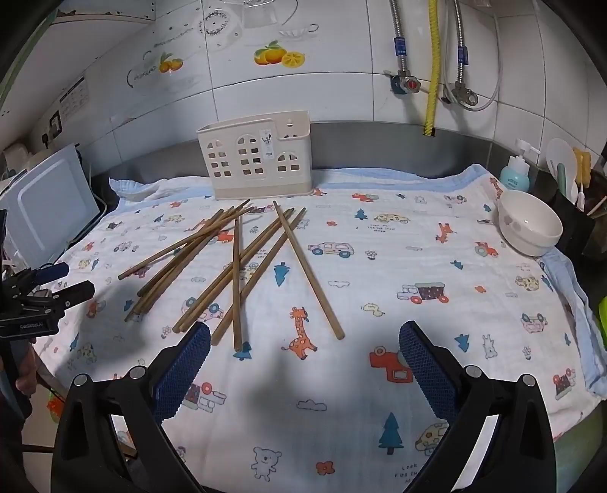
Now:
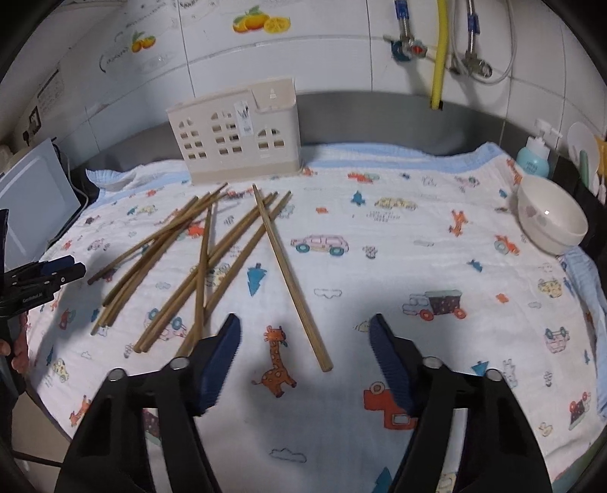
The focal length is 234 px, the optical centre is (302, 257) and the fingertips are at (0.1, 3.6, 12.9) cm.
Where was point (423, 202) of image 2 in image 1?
[414, 217]
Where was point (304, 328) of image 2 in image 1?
[322, 308]
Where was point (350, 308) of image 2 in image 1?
[357, 294]
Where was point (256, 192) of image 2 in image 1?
[277, 208]
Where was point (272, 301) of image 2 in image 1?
[295, 289]
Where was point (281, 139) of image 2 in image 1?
[297, 163]
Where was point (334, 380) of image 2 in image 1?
[346, 346]
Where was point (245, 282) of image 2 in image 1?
[273, 276]
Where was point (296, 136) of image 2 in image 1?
[309, 161]
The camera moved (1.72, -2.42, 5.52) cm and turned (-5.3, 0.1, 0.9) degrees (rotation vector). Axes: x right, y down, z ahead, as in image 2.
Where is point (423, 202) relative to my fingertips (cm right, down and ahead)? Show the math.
Match in image 1: (414, 217)
Lens distortion: too large to triangulate
Depth ≈ 26.0 cm
Right of the camera ≈ 15.1 cm
Down from the camera ≈ -6.9 cm
Offset = (right, down, depth) - fingertips = (15.1, -6.9, 26.0) - (0.1, 3.6, 12.9) = (15.0, -10.5, 13.1) cm
Between the fingers? no
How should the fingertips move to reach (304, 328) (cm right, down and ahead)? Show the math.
Match in image 1: (322, 308)
Lens distortion: small
With the camera's turn undone = (322, 308) rotated by (5.3, -0.1, -0.9) degrees = (322, 285)
Disparity in y = 285 - 328 = -43 px
Pixels from centre = 285 - 257 = 28 px
Depth = (focal length × move down - pixels from centre × move ahead) / disparity = (234 × (-2.42) - 28 × 5.52) / (-43) = (-566.28 - 154.56) / (-43) = -720.84 / (-43) = 16.8 cm
Right of the camera = (x - centre x) × depth / focal length = (304 - 302) × 16.8 / 234 = 0.1 cm
Down from the camera = (y - centre y) × depth / focal length = (328 - 257) × 16.8 / 234 = 5.1 cm
Offset = (right, down, depth) - fingertips = (0.1, 5.1, 16.8) - (0.1, 3.6, 12.9) = (0.0, 1.5, 3.9) cm
Between the fingers? no
